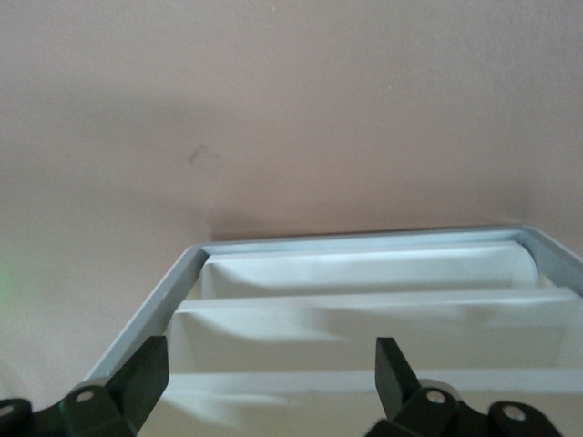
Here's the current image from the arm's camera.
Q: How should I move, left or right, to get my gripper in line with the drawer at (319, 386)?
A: right
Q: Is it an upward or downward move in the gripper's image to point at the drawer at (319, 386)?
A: down
